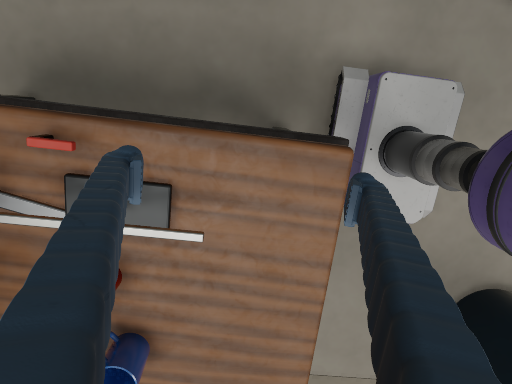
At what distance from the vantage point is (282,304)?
27.39 inches

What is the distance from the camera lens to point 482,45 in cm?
134.6

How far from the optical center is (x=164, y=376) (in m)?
0.734

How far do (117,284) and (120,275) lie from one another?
0.068ft

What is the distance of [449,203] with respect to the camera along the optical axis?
1528 millimetres

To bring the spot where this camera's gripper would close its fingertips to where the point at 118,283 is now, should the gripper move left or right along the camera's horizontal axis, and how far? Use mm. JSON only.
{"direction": "left", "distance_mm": 273}

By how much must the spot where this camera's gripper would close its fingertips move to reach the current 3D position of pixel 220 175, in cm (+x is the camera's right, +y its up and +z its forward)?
(-6.1, 2.4, 31.3)

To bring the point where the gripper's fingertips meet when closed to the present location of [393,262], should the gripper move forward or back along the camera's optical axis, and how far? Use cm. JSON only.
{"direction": "back", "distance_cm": 17.4}

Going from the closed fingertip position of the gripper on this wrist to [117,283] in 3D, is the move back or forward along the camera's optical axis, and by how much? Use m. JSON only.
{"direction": "forward", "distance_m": 0.337}

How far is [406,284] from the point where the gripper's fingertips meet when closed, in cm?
20.5

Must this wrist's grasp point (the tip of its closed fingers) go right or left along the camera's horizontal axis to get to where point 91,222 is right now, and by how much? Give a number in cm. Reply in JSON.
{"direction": "left", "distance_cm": 5.9}

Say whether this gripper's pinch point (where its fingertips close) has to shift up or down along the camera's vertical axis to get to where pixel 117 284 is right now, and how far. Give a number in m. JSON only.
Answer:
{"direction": "down", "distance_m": 0.197}

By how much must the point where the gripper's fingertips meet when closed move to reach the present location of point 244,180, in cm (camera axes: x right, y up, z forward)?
(-1.4, 1.4, 31.7)

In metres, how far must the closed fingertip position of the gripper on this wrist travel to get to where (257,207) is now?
0.335

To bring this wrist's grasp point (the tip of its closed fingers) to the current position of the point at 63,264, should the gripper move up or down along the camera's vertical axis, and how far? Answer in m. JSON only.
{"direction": "down", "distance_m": 0.031}

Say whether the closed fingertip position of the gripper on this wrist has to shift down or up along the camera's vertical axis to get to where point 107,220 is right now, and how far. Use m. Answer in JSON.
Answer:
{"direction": "down", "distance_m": 0.021}

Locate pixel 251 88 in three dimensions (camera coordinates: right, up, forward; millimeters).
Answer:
(-19, 446, 1356)

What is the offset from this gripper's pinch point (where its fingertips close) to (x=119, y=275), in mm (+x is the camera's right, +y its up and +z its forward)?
(-274, -181, 348)
